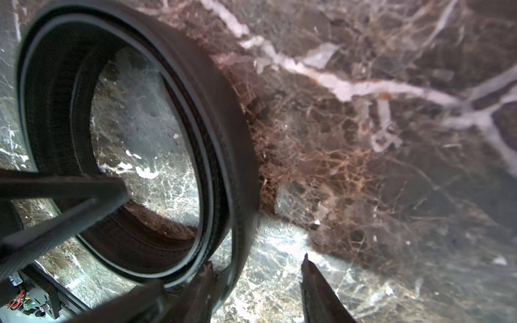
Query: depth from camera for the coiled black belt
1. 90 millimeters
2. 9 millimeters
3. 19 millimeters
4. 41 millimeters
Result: 1. 90 millimeters
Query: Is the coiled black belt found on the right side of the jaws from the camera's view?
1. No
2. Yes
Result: 1. No
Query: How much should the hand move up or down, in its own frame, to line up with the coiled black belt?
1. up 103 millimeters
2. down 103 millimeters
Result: 1. up 103 millimeters
